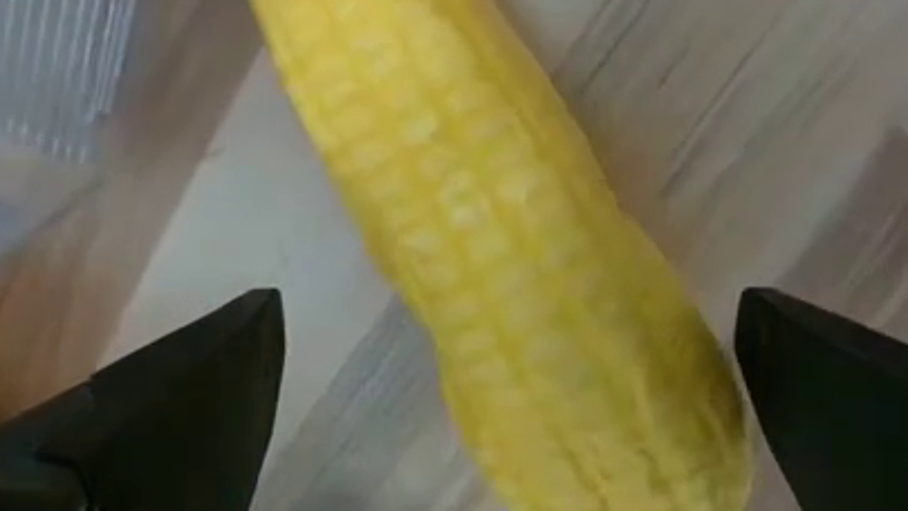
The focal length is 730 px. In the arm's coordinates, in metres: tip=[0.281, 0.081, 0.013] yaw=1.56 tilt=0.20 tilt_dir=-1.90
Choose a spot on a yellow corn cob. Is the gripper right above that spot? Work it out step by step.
Yellow corn cob: at (483, 238)
Where the gripper would land: (511, 327)
Offset right in the picture ≈ -0.003 m
Offset up in the picture ≈ 0.018 m
Picture right, in the arm's axes = (cos(yaw), sin(yaw)) = (cos(1.56), sin(1.56)) = (0.011, 1.000)
Picture up, in the arm's axes = (-sin(yaw), cos(yaw)) = (-1.000, 0.011)
Move = offset right × picture right + offset up × picture up = -0.003 × (0.011, 1.000) + 0.018 × (-1.000, 0.011) = (-0.018, -0.003) m
Goal = tip + move = (0.281, 0.081) + (-0.018, -0.003) = (0.263, 0.078) m
Length of the move = √((-0.018)² + (-0.003)²) = 0.018 m
Lined up (within 0.02 m)? 0.018 < 0.02, so yes
